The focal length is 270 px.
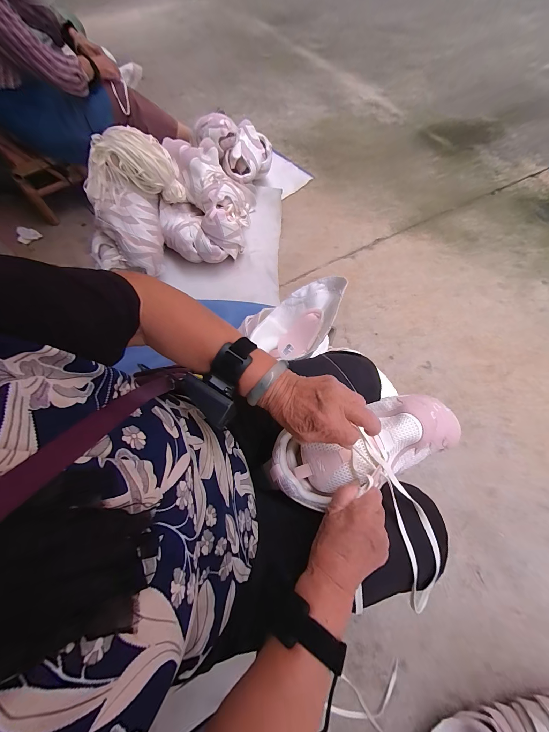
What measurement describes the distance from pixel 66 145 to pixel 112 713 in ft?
4.834

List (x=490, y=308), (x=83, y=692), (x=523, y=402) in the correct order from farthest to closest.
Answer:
1. (x=490, y=308)
2. (x=523, y=402)
3. (x=83, y=692)

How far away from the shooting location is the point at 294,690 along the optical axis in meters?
0.213

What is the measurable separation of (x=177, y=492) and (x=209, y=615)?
141mm

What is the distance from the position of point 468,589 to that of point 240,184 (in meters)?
1.471

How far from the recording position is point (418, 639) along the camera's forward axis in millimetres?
601

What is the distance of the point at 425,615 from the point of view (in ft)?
2.011

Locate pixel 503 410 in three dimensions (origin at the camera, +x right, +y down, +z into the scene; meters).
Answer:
(0.674, 0.131, 0.806)

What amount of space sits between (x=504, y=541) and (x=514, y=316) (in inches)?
27.70

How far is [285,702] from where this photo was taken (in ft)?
0.682

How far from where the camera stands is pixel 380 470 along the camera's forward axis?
342 millimetres

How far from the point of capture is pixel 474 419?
2.601 feet

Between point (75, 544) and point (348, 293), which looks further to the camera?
point (348, 293)

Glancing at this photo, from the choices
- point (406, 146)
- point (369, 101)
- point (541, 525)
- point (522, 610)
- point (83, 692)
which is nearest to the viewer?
point (83, 692)

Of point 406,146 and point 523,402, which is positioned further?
point 406,146

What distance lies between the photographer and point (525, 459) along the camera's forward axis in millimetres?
745

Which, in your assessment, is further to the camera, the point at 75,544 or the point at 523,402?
the point at 523,402

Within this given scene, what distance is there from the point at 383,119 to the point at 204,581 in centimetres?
209.4

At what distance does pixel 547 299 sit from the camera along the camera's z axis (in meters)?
0.963

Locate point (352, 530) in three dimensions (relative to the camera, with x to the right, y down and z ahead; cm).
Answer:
(8.0, 16.9, 28.2)

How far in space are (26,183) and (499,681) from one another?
206.6cm

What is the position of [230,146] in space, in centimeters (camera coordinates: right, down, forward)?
(-17.6, -88.1, 110.2)

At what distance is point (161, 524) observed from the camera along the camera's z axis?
0.749 feet
